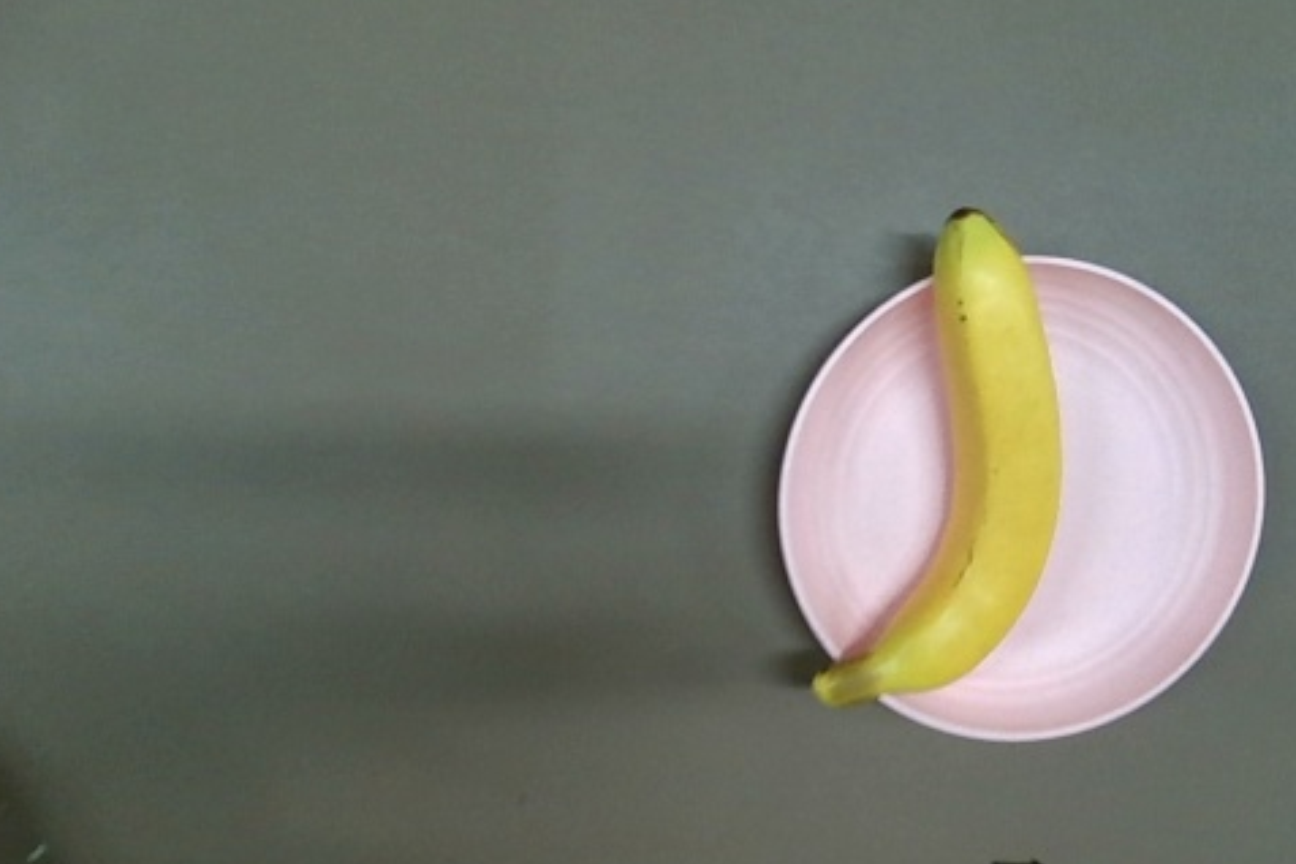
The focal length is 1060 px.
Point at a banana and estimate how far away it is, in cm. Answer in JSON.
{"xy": [971, 593], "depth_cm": 40.8}
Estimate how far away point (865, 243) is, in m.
0.43
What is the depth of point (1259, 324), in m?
0.44
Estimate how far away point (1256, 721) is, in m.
0.46
